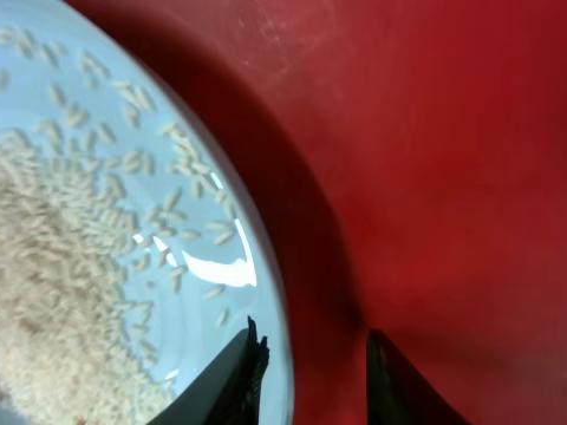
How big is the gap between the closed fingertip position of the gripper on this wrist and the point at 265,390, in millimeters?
25

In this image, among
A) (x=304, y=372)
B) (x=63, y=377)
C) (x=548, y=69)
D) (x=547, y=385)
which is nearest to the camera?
(x=548, y=69)

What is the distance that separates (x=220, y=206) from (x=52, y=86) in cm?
5.6

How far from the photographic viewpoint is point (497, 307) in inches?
3.52

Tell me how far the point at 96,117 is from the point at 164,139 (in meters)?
0.02

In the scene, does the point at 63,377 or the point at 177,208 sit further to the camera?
the point at 63,377

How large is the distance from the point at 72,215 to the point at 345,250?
0.08 metres

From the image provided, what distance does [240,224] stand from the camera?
0.10 m

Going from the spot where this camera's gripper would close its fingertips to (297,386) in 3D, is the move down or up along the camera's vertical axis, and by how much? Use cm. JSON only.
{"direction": "down", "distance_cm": 1.9}

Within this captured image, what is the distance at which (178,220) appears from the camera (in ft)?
0.35

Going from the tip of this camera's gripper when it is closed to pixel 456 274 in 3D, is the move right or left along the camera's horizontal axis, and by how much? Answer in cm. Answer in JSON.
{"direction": "right", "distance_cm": 3.5}

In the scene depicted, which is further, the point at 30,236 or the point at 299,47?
the point at 30,236

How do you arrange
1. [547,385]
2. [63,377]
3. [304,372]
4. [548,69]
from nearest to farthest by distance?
[548,69], [547,385], [304,372], [63,377]

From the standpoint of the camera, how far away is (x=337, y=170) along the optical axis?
0.09 metres

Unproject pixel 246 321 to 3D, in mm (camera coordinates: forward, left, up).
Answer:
(109, 10, -31)

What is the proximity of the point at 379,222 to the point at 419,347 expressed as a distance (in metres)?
0.04

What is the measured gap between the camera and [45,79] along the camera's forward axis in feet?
0.35

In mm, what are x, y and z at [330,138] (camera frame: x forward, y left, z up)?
(91, -11, 18)

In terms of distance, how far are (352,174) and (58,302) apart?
110 mm

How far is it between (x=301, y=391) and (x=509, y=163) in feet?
0.29

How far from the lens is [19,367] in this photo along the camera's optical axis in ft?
0.51

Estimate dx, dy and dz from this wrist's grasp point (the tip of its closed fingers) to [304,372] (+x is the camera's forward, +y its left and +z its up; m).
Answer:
(0.020, 0.001, -0.014)

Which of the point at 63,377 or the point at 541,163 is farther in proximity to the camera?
the point at 63,377

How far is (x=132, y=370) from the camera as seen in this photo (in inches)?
5.26

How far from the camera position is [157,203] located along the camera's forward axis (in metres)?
0.11

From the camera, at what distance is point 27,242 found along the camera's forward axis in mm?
131

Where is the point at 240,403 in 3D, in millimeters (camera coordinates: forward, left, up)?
(76, 8, -38)
